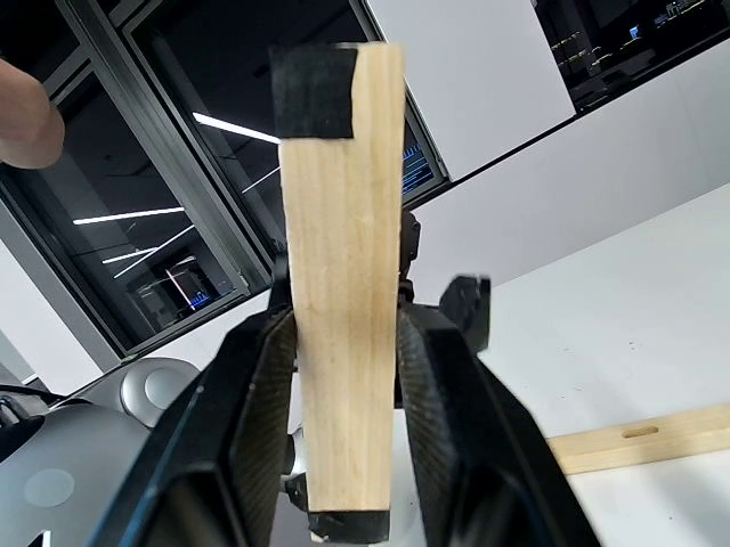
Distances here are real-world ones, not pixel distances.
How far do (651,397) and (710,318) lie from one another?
0.483 feet

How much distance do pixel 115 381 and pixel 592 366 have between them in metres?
0.52

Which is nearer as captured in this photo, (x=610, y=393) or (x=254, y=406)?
(x=254, y=406)

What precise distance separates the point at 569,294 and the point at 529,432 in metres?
0.66

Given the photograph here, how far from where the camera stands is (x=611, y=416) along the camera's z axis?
1.216 ft

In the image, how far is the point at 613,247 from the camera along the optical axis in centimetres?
68.5

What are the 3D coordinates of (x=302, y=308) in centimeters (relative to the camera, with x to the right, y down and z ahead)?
(-1.5, 0.4, 9.7)

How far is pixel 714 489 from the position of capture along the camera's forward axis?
265 millimetres

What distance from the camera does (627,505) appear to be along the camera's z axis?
0.29 metres

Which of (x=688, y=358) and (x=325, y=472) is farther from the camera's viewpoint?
(x=688, y=358)

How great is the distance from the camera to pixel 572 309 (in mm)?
575

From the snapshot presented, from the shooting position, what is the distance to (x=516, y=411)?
0.206 feet

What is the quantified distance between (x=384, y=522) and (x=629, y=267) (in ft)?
2.21

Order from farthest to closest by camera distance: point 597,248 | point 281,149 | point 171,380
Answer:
point 597,248, point 171,380, point 281,149

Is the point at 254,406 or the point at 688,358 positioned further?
the point at 688,358

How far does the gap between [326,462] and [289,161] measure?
3.63 inches

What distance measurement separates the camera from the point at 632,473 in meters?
0.31

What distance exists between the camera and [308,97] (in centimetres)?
8.3

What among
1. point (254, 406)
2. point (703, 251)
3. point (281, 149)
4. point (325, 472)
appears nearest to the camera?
point (254, 406)

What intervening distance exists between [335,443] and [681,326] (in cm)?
51.7

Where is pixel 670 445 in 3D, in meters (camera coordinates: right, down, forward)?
(0.277, 0.134, 0.303)

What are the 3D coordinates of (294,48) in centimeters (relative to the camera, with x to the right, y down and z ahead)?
(-1.4, -5.8, 8.2)

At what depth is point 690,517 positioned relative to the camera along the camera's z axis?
259 millimetres
